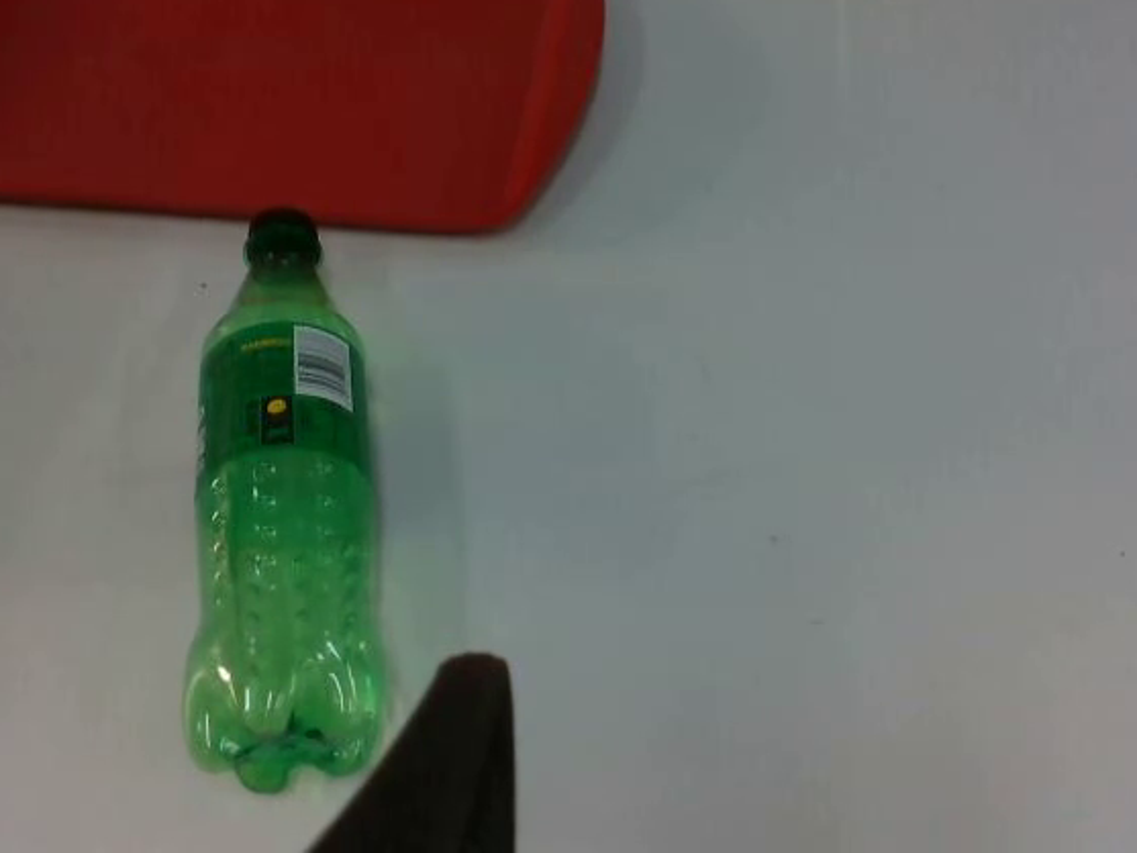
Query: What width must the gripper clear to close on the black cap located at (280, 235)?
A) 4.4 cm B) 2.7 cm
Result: B
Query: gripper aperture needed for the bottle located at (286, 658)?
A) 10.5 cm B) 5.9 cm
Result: B
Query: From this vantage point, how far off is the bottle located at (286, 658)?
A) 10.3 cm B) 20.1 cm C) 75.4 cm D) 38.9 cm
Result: D
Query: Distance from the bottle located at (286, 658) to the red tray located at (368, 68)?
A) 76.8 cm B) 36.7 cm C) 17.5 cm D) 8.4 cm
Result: B
